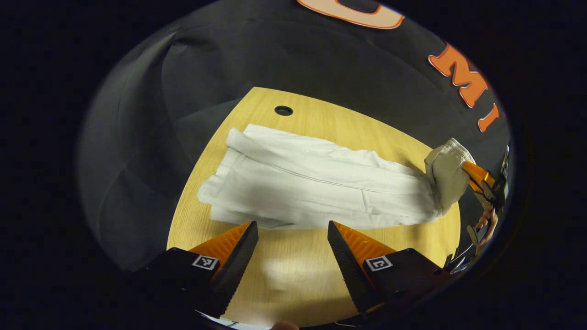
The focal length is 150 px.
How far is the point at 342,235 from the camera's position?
0.362 ft

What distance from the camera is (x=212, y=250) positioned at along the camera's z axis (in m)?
0.080

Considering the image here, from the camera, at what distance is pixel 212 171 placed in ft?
0.805

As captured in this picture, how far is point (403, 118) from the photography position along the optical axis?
16.80 inches

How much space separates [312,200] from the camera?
25.0cm

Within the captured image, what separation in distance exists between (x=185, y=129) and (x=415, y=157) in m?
0.861

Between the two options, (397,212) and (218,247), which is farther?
(397,212)

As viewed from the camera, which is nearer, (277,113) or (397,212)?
(397,212)

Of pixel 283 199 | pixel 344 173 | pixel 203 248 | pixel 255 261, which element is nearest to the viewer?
pixel 203 248

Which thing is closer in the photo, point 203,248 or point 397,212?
point 203,248

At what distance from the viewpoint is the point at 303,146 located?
0.326 metres

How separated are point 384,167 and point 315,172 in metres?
0.214

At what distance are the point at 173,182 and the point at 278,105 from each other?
53.4cm

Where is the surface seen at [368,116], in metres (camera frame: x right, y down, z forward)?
(0.303, -0.232, 0.493)

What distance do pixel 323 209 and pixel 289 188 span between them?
73mm

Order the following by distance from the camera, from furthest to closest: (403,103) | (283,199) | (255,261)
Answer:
(403,103)
(283,199)
(255,261)

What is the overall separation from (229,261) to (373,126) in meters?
0.588

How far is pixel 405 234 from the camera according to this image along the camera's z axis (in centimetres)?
23.4

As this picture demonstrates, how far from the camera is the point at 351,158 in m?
0.335

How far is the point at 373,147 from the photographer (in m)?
0.392

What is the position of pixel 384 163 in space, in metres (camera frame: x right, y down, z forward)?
(0.256, -0.014, 0.351)

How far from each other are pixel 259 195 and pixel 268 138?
0.505 feet

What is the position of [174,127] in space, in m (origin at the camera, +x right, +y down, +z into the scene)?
(-0.390, -0.154, 0.348)
